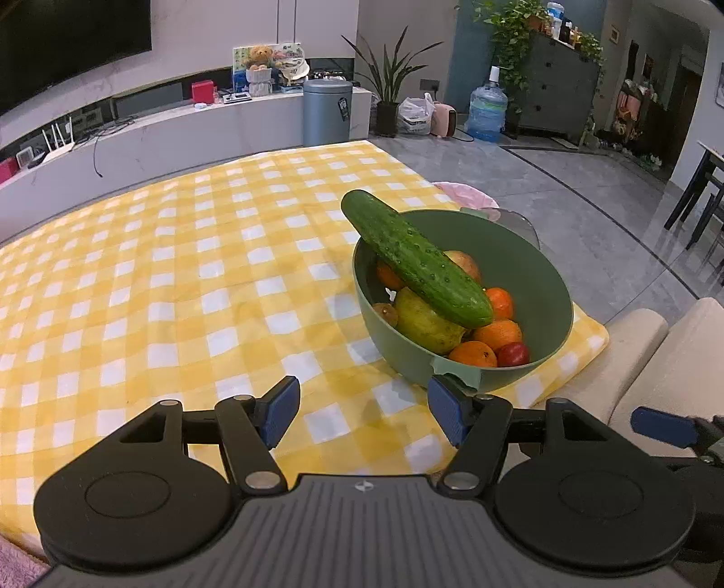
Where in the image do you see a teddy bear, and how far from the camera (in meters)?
(259, 57), 1.411 meters

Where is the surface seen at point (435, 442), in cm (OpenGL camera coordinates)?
(5.7, -11.4, -25.5)

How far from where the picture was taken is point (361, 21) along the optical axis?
4.995ft

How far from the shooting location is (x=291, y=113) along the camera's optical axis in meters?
1.544

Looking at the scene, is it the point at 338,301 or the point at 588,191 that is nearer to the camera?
the point at 338,301

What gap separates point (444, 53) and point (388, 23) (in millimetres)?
501

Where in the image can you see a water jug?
[487,111]

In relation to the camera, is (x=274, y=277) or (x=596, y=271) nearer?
(x=274, y=277)

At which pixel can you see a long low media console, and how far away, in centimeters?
(181, 122), 129.8 centimeters

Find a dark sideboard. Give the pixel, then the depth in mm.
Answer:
[561,91], 2133 mm

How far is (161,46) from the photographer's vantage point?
1128 millimetres

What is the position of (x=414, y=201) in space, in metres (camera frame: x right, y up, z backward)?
(0.077, 0.156, -0.511)

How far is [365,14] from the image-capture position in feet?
4.917

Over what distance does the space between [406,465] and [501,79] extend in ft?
9.123

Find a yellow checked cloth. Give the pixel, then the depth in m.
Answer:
(181, 281), 0.356 m

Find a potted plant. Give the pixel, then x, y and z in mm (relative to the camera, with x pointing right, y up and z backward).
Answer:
(389, 82), at (151, 1319, -1726)

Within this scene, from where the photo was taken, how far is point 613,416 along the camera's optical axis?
292 millimetres

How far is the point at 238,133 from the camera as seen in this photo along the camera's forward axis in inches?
58.53

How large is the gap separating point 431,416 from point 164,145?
67.53 inches

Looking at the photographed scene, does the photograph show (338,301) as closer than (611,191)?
Yes

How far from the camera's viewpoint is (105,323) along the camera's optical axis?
30.1 centimetres

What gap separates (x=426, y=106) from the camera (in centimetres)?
188.1

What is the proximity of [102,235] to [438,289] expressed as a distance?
512 mm
